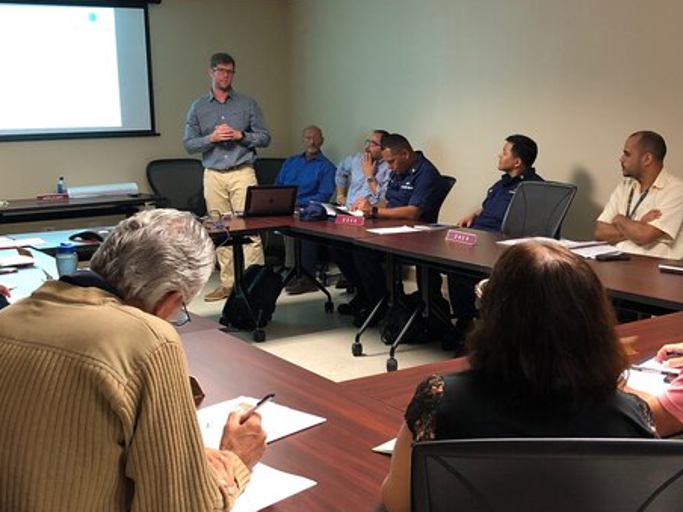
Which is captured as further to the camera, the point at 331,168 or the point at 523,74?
the point at 331,168

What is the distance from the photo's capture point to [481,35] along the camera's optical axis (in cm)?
644

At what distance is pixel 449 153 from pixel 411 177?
1.06 meters

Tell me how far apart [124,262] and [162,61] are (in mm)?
6877

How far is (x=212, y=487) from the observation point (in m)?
1.51

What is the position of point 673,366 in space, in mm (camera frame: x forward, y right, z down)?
(2264, 859, 286)

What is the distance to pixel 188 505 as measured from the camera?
1.45 metres

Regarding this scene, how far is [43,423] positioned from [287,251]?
6368mm

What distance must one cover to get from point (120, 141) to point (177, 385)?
6.90 meters

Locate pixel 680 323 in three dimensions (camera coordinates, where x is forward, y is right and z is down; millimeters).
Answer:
(2753, 1067, 214)

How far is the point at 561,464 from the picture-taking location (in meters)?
1.21

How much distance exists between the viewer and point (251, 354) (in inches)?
101

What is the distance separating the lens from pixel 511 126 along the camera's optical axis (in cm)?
632

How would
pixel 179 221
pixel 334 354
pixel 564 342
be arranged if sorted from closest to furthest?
1. pixel 564 342
2. pixel 179 221
3. pixel 334 354

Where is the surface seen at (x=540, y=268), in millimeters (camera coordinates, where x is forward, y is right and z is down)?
(1383, 312, 19)

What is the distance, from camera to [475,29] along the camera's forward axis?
21.3 ft

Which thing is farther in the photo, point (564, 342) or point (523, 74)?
point (523, 74)

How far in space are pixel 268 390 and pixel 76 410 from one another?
91cm

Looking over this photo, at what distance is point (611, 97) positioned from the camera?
5.57 meters

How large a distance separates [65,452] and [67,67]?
691 cm

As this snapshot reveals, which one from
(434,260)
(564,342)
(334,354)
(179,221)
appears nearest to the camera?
(564,342)

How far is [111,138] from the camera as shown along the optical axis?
7.97 metres

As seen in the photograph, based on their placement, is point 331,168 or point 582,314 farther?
point 331,168
